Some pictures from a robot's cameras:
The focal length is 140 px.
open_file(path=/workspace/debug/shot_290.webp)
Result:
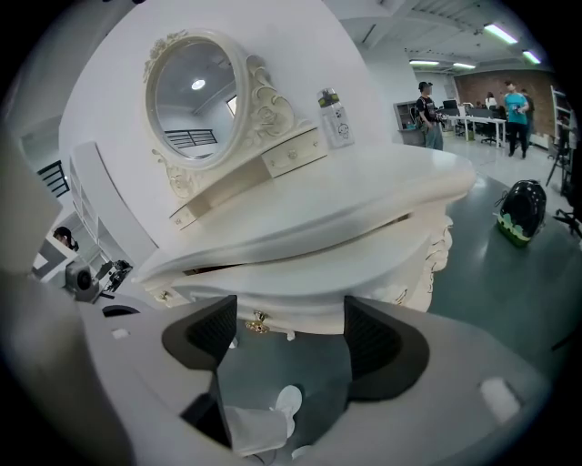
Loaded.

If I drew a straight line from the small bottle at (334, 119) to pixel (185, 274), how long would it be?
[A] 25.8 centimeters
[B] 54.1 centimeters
[B]
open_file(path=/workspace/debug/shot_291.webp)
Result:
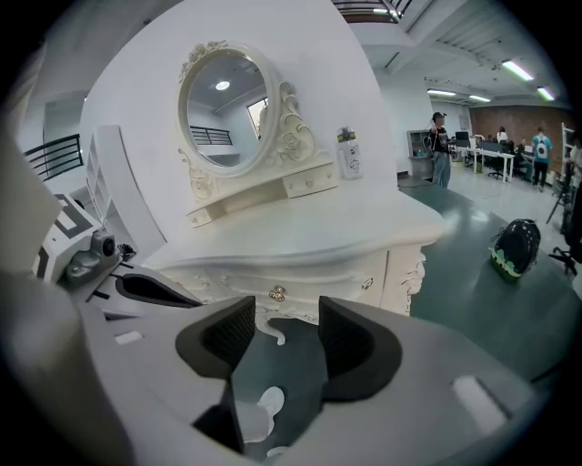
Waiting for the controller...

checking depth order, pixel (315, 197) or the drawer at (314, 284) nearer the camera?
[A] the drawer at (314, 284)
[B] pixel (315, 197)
[A]
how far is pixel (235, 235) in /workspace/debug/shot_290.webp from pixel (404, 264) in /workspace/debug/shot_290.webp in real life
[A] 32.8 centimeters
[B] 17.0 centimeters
[B]
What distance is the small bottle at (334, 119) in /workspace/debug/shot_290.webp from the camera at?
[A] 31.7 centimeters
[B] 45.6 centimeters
[A]
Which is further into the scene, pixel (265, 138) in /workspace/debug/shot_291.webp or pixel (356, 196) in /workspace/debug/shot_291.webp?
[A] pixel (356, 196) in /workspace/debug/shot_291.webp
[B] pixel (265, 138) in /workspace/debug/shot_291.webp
[B]
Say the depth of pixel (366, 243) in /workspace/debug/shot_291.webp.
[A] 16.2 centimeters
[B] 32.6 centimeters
[A]
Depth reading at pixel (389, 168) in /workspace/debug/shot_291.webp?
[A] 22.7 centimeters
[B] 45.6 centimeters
[B]
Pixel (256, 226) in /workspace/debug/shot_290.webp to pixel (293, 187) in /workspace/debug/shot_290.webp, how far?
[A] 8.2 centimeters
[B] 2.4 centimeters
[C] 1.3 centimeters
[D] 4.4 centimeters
[A]
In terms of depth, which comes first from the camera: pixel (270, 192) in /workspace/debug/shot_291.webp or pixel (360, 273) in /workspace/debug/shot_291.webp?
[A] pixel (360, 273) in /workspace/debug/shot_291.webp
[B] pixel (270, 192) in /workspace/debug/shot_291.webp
[A]
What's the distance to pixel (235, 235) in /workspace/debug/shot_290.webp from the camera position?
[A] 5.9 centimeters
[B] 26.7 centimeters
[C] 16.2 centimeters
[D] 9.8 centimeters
[C]
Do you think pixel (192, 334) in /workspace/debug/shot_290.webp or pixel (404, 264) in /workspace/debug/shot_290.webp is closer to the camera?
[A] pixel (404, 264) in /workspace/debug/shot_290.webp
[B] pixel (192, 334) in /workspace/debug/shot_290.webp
[B]
